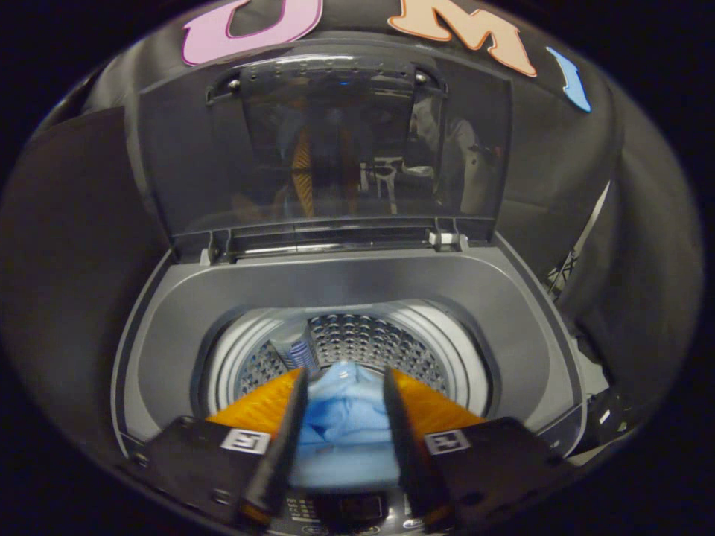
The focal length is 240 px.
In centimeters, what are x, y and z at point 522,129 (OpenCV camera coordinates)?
(32.5, -31.9, 31.5)

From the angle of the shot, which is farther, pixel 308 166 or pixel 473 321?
pixel 473 321

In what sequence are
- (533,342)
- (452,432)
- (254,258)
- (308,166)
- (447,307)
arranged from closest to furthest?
(452,432)
(533,342)
(308,166)
(254,258)
(447,307)

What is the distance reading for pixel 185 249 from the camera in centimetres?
21.3

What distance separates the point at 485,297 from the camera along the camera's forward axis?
20.7 cm

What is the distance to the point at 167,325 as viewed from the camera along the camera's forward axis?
0.163 m

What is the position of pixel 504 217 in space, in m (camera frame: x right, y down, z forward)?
(0.331, -0.133, 0.468)

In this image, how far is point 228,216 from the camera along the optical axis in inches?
8.10

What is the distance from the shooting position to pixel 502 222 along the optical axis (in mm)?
478

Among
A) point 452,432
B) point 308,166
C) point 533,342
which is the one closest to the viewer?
point 452,432

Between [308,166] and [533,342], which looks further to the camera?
[308,166]

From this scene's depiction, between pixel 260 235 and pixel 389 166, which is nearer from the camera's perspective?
pixel 389 166

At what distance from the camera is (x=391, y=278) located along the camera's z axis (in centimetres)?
22.4

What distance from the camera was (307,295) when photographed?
22.6cm

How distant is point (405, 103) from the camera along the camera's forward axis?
14.9cm

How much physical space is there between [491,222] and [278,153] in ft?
0.705

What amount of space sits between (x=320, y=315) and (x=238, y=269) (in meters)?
0.105

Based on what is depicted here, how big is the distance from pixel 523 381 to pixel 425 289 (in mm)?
139

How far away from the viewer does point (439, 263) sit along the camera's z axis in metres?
0.215

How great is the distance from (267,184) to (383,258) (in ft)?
0.420

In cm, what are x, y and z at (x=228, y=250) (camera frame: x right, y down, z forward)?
(-12.2, -2.0, 20.8)

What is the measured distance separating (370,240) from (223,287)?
14.9 centimetres

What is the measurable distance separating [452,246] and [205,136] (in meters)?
0.255
